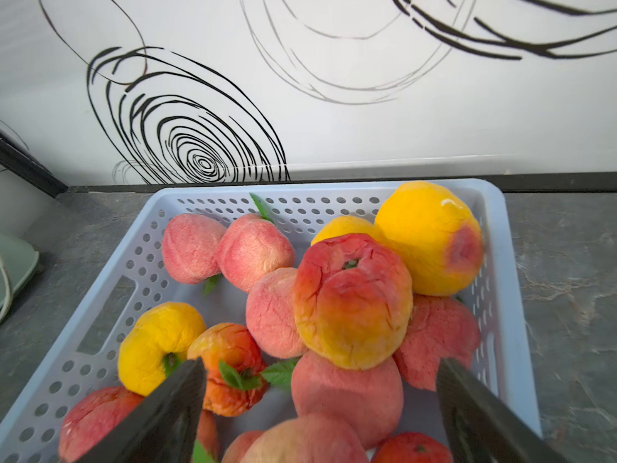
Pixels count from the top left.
Does a push to the right in the image carry the orange-yellow peach at x=352, y=290 away from or toward the wrinkled pink peach at x=194, y=233? Return JSON. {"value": "away from"}
Turn this photo 90° to the right: does the orange-yellow peach at x=352, y=290 end up above or below the wrinkled pink peach at x=194, y=233? Return JSON. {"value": "below"}
In a depth visualization where nearer surfaces are drawn brighter, which would appear brighter, the orange-yellow peach at x=352, y=290 or the wrinkled pink peach at x=194, y=233? Return JSON. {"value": "the orange-yellow peach"}
